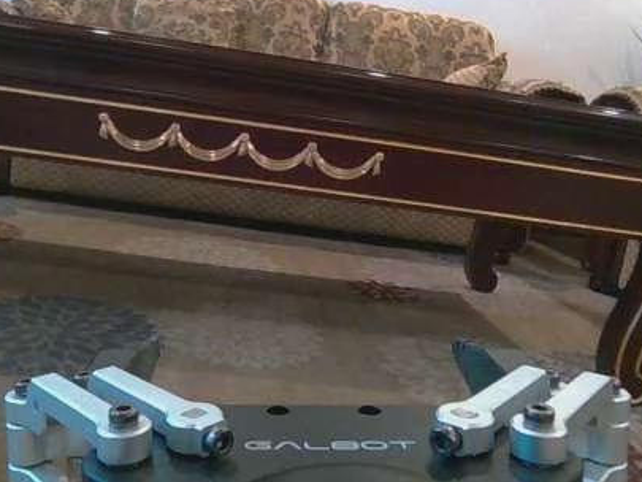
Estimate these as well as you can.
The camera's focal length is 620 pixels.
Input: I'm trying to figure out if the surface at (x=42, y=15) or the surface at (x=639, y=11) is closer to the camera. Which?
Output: The surface at (x=42, y=15)
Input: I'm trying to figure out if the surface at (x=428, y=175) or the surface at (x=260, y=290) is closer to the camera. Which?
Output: The surface at (x=428, y=175)
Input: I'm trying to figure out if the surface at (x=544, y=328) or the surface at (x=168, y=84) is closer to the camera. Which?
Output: The surface at (x=168, y=84)
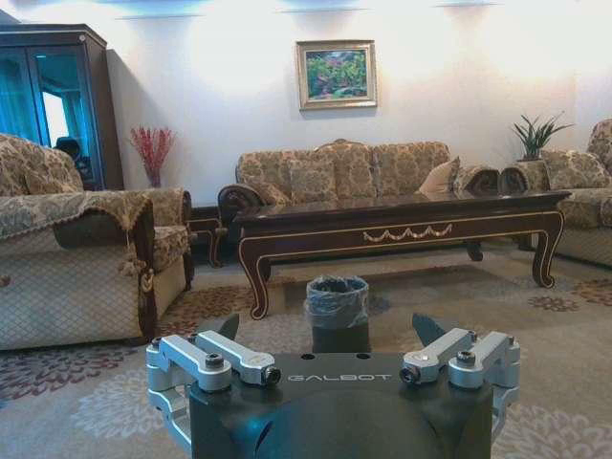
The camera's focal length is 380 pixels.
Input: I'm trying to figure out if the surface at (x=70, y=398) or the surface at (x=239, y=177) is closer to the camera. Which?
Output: The surface at (x=70, y=398)
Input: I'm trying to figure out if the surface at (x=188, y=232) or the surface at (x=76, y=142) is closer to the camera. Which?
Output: The surface at (x=188, y=232)
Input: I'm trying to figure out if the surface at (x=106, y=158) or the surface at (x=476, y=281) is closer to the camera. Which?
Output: The surface at (x=476, y=281)
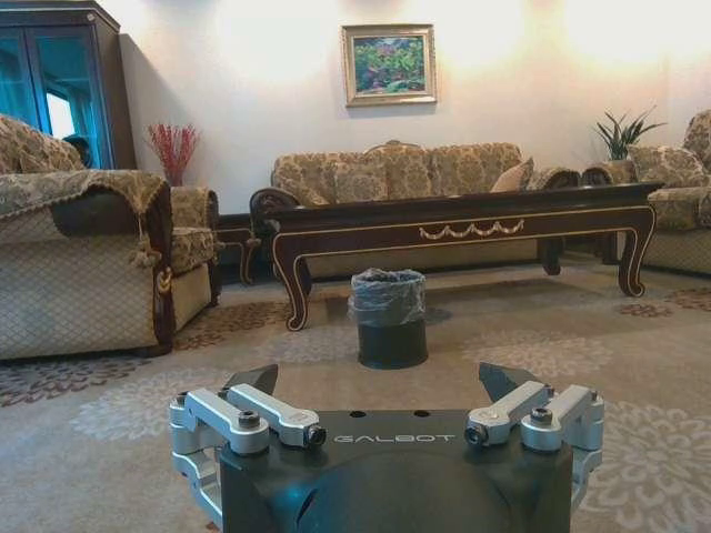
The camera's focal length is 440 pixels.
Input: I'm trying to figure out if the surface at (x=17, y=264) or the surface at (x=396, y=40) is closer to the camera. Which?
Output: The surface at (x=17, y=264)
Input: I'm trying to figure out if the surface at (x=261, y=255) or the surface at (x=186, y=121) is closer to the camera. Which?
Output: The surface at (x=261, y=255)
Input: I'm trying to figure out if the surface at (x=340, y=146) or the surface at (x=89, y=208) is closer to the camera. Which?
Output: The surface at (x=89, y=208)
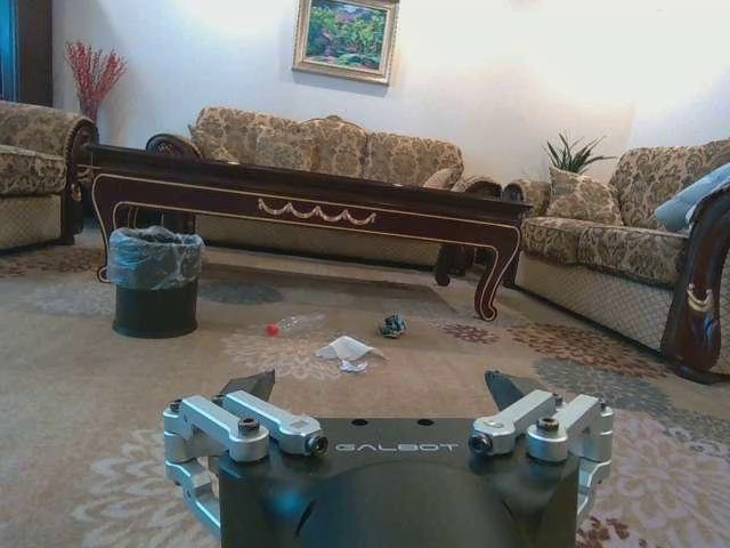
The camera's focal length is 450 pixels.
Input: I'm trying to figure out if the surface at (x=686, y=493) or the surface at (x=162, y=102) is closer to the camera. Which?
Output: The surface at (x=686, y=493)
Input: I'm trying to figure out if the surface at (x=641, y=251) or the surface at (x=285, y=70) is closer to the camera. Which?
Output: The surface at (x=641, y=251)
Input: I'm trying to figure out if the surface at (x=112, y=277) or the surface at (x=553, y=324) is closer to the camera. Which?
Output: The surface at (x=112, y=277)
